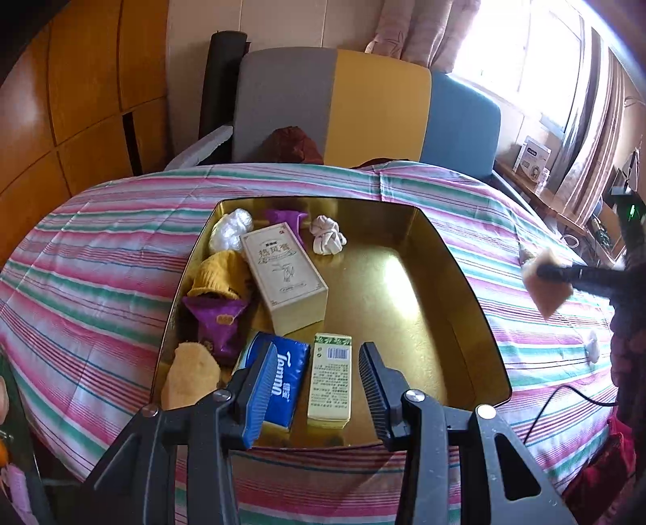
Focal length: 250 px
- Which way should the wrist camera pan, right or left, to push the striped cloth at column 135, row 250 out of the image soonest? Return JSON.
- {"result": "right"}
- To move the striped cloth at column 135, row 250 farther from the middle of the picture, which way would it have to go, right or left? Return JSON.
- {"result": "left"}
